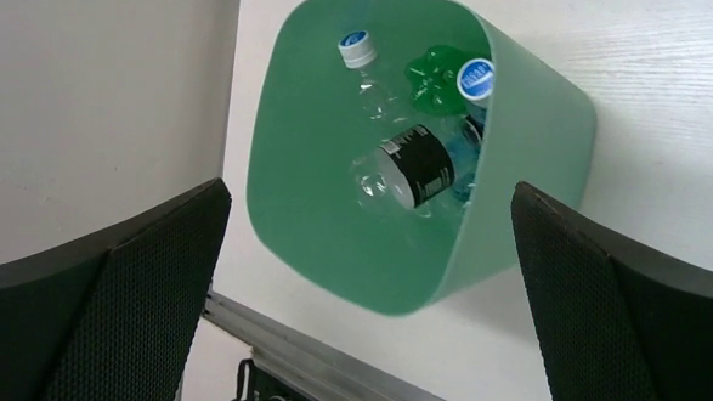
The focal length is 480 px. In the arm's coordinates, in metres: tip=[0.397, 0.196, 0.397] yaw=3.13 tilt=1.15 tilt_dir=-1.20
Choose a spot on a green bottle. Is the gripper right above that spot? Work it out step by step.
Green bottle: at (434, 72)
Going straight down, the gripper lands at: (640, 193)
Gap right in the image ≈ -0.117 m
Gap up in the image ≈ 0.099 m
Image right, in the arm's axes = (cos(yaw), sin(yaw)) = (cos(3.13), sin(3.13)) = (-1.000, 0.012)
Image up, in the arm's axes = (-sin(yaw), cos(yaw)) = (-0.012, -1.000)
Move = gap right × image right + gap up × image up = -0.117 × (-1.000, 0.012) + 0.099 × (-0.012, -1.000) = (0.116, -0.100) m
Goal = tip + move = (0.397, 0.196) + (0.116, -0.100) = (0.513, 0.096) m
Distance to move = √(0.116² + (-0.100)²) = 0.153 m
Lined up (within 0.02 m)? 0.153 ≥ 0.02, so no
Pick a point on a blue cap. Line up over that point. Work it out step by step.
Blue cap: at (475, 78)
Going straight down, the gripper lands at: (640, 193)
Gap right in the image ≈ -0.056 m
Gap up in the image ≈ 0.076 m
Image right, in the arm's axes = (cos(yaw), sin(yaw)) = (cos(3.13), sin(3.13)) = (-1.000, 0.012)
Image up, in the arm's axes = (-sin(yaw), cos(yaw)) = (-0.012, -1.000)
Move = gap right × image right + gap up × image up = -0.056 × (-1.000, 0.012) + 0.076 × (-0.012, -1.000) = (0.055, -0.077) m
Goal = tip + move = (0.397, 0.196) + (0.055, -0.077) = (0.452, 0.119) m
Distance to move = √(0.055² + (-0.077)²) = 0.095 m
Lined up before the move (within 0.02 m)? 0.095 ≥ 0.02, so no
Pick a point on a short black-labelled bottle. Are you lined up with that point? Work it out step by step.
Short black-labelled bottle: at (417, 168)
Going straight down, the gripper lands at: (640, 193)
Gap right in the image ≈ -0.126 m
Gap up in the image ≈ 0.019 m
Image right, in the arm's axes = (cos(yaw), sin(yaw)) = (cos(3.13), sin(3.13)) = (-1.000, 0.012)
Image up, in the arm's axes = (-sin(yaw), cos(yaw)) = (-0.012, -1.000)
Move = gap right × image right + gap up × image up = -0.126 × (-1.000, 0.012) + 0.019 × (-0.012, -1.000) = (0.126, -0.021) m
Goal = tip + move = (0.397, 0.196) + (0.126, -0.021) = (0.523, 0.175) m
Distance to move = √(0.126² + (-0.021)²) = 0.128 m
Lined up (within 0.02 m)? 0.128 ≥ 0.02, so no
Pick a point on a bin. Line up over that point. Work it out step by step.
Bin: at (525, 153)
Going straight down, the gripper lands at: (640, 193)
Gap right in the image ≈ -0.027 m
Gap up in the image ≈ 0.025 m
Image right, in the arm's axes = (cos(yaw), sin(yaw)) = (cos(3.13), sin(3.13)) = (-1.000, 0.012)
Image up, in the arm's axes = (-sin(yaw), cos(yaw)) = (-0.012, -1.000)
Move = gap right × image right + gap up × image up = -0.027 × (-1.000, 0.012) + 0.025 × (-0.012, -1.000) = (0.027, -0.025) m
Goal = tip + move = (0.397, 0.196) + (0.027, -0.025) = (0.424, 0.171) m
Distance to move = √(0.027² + (-0.025)²) = 0.037 m
Lined up before the move (within 0.02 m)? 0.037 ≥ 0.02, so no
